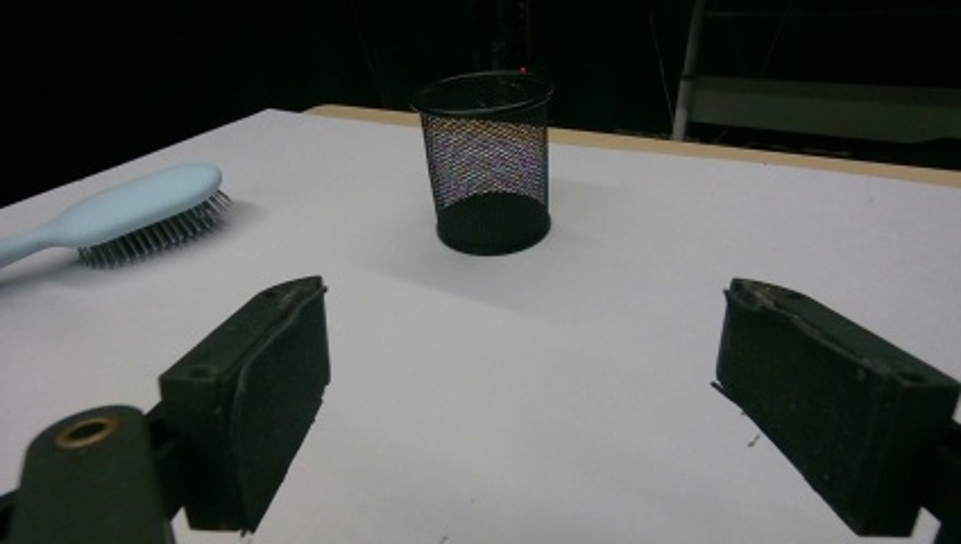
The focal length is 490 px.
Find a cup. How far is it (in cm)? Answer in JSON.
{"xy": [492, 187], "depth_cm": 30.4}
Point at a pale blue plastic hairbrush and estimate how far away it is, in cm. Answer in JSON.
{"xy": [141, 218], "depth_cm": 34.6}
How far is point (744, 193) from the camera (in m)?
0.375
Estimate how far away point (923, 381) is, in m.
0.061
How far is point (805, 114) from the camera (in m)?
1.432
